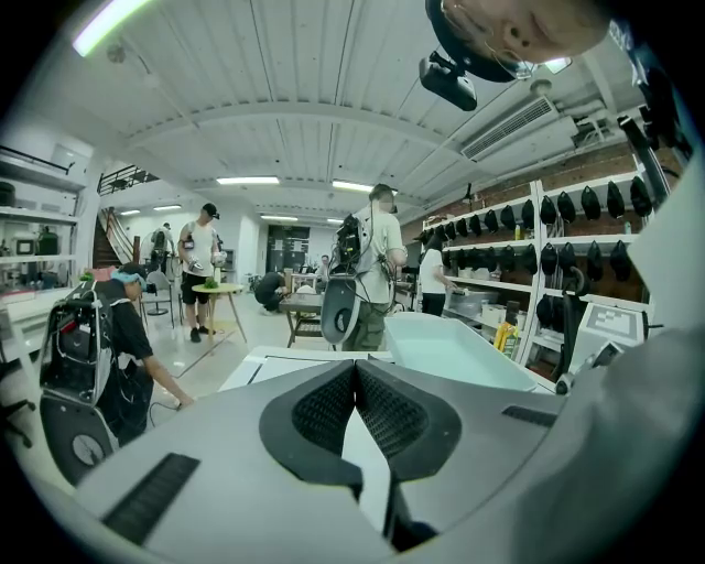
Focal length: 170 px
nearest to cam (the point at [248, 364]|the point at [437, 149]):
the point at [248, 364]
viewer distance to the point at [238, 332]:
2.3 metres
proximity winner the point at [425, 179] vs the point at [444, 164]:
the point at [444, 164]
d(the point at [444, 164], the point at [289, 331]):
4.0 metres
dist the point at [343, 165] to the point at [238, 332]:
3.6 metres
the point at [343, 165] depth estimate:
2.9 metres
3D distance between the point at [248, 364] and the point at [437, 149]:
2.9 metres
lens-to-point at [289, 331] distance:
2.6 metres
